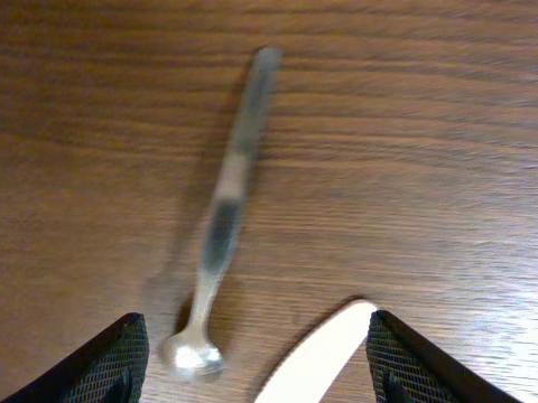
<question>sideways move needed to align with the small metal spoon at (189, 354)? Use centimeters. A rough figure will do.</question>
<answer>Left 3 cm</answer>
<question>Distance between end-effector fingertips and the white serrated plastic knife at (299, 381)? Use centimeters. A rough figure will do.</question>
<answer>~8 cm</answer>
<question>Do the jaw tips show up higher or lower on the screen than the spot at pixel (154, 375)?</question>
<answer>Higher</answer>
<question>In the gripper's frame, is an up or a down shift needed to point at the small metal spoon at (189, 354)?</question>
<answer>Down</answer>
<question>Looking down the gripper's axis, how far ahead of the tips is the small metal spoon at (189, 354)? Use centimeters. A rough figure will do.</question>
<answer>~4 cm</answer>
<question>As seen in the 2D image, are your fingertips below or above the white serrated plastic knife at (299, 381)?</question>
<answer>Above</answer>
